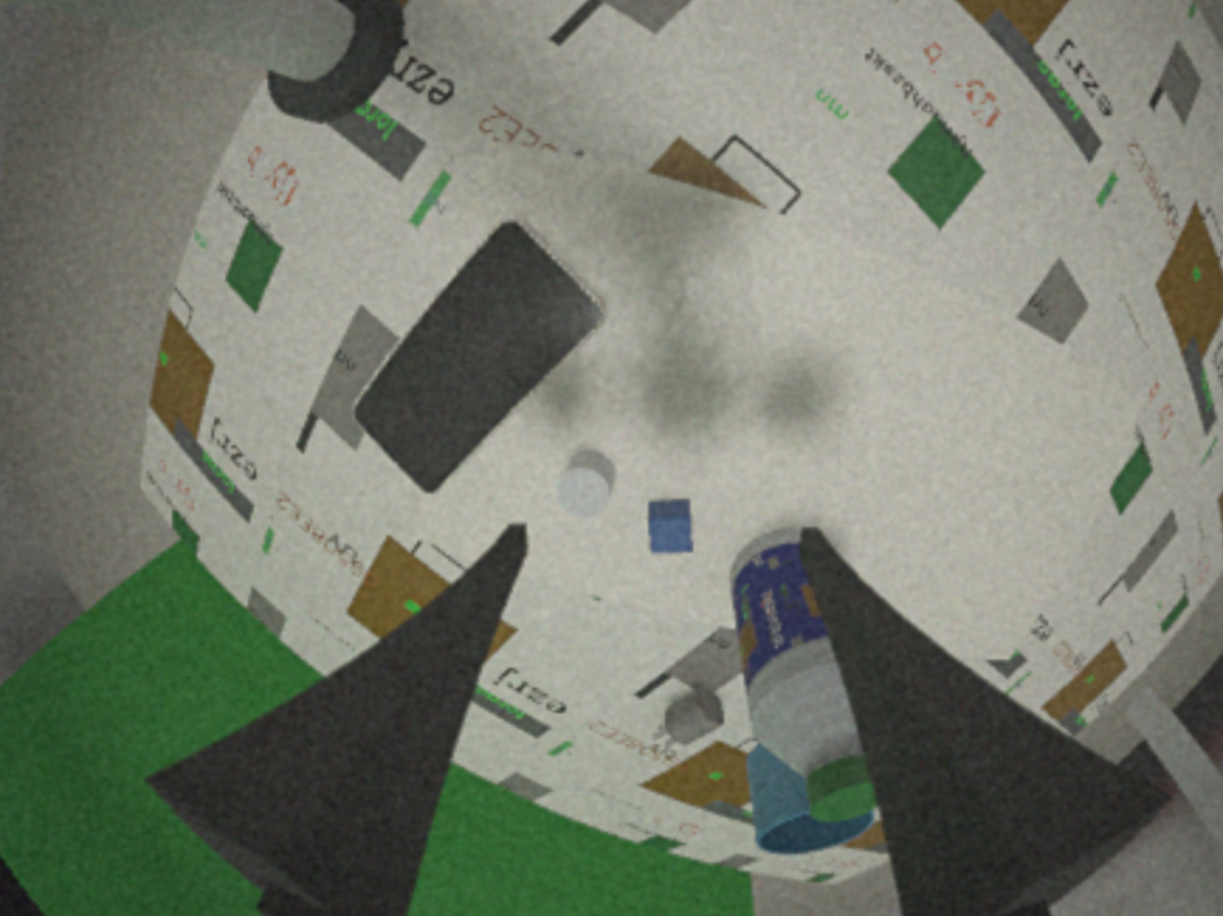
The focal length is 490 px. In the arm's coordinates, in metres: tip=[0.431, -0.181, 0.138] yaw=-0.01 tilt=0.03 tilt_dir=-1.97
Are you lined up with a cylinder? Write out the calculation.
Cylinder: pixel (587, 483)
Where the gripper would land: (667, 431)
Offset right in the image ≈ -0.038 m
Offset up in the image ≈ -0.018 m
Image right, in the arm's axes = (cos(yaw), sin(yaw)) = (cos(-0.01), sin(-0.01)) = (1.000, -0.010)
Image up, in the arm's axes = (-sin(yaw), cos(yaw)) = (0.010, 1.000)
Move = offset right × image right + offset up × image up = -0.038 × (1.000, -0.010) + (-0.018) × (0.010, 1.000) = (-0.038, -0.018) m
Target = tip + move = (0.431, -0.181) + (-0.038, -0.018) = (0.393, -0.199) m
Distance to move = √((-0.038)² + (-0.018)²) = 0.042 m
Lined up (within 0.02 m)? 0.042 ≥ 0.02, so no
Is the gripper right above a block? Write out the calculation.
Block: pixel (669, 525)
Where the gripper would land: (667, 431)
Offset right in the image ≈ 0.001 m
Offset up in the image ≈ -0.041 m
Image right, in the arm's axes = (cos(yaw), sin(yaw)) = (cos(-0.01), sin(-0.01)) = (1.000, -0.010)
Image up, in the arm's axes = (-sin(yaw), cos(yaw)) = (0.010, 1.000)
Move = offset right × image right + offset up × image up = 0.001 × (1.000, -0.010) + (-0.041) × (0.010, 1.000) = (0.001, -0.041) m
Target = tip + move = (0.431, -0.181) + (0.001, -0.041) = (0.432, -0.222) m
Distance to move = √(0.001² + (-0.041)²) = 0.041 m
Lined up (within 0.02 m)? 0.041 ≥ 0.02, so no
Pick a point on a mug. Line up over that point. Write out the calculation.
Mug: pixel (787, 801)
Where the gripper would land: (667, 431)
Offset right in the image ≈ 0.086 m
Offset up in the image ≈ -0.248 m
Image right, in the arm's axes = (cos(yaw), sin(yaw)) = (cos(-0.01), sin(-0.01)) = (1.000, -0.010)
Image up, in the arm's axes = (-sin(yaw), cos(yaw)) = (0.010, 1.000)
Move = offset right × image right + offset up × image up = 0.086 × (1.000, -0.010) + (-0.248) × (0.010, 1.000) = (0.084, -0.249) m
Target = tip + move = (0.431, -0.181) + (0.084, -0.249) = (0.515, -0.430) m
Distance to move = √(0.084² + (-0.249)²) = 0.263 m
Lined up already (within 0.02 m)? 0.263 ≥ 0.02, so no
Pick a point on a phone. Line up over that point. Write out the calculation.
Phone: pixel (477, 353)
Where the gripper would land: (667, 431)
Offset right in the image ≈ -0.093 m
Offset up in the image ≈ 0.042 m
Image right, in the arm's axes = (cos(yaw), sin(yaw)) = (cos(-0.01), sin(-0.01)) = (1.000, -0.010)
Image up, in the arm's axes = (-sin(yaw), cos(yaw)) = (0.010, 1.000)
Move = offset right × image right + offset up × image up = -0.093 × (1.000, -0.010) + 0.042 × (0.010, 1.000) = (-0.093, 0.043) m
Target = tip + move = (0.431, -0.181) + (-0.093, 0.043) = (0.338, -0.138) m
Distance to move = √((-0.093)² + 0.043²) = 0.102 m
Lined up already (within 0.02 m)? 0.102 ≥ 0.02, so no
